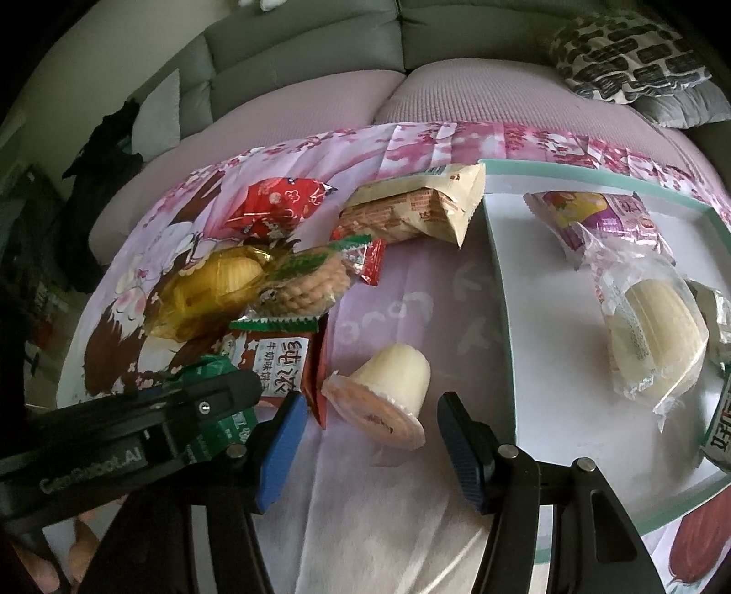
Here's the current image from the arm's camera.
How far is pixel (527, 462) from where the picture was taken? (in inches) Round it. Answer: About 3 inches
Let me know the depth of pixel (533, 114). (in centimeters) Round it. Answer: About 25 centimeters
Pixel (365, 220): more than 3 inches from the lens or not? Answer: Yes
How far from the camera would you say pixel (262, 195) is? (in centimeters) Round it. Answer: About 18 centimeters
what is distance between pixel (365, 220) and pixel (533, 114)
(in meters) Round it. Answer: About 0.32 meters
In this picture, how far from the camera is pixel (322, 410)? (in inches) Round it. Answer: About 5 inches
